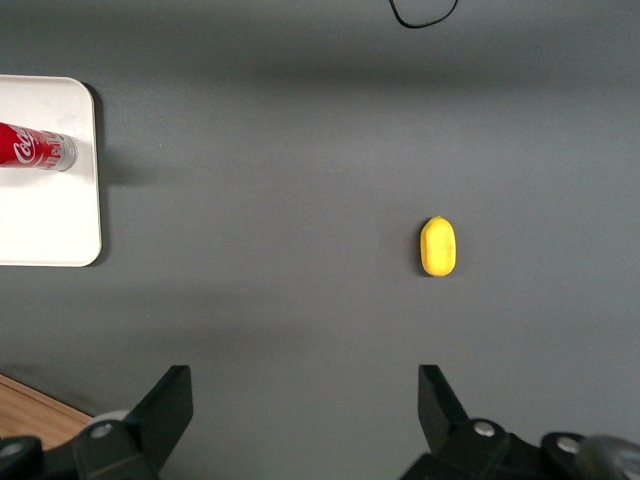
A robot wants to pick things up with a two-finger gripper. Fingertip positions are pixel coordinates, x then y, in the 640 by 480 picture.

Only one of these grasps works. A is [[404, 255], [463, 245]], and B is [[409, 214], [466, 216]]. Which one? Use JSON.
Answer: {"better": "A", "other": "slips"}

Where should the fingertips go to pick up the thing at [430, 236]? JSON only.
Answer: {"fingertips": [[420, 272], [450, 219]]}

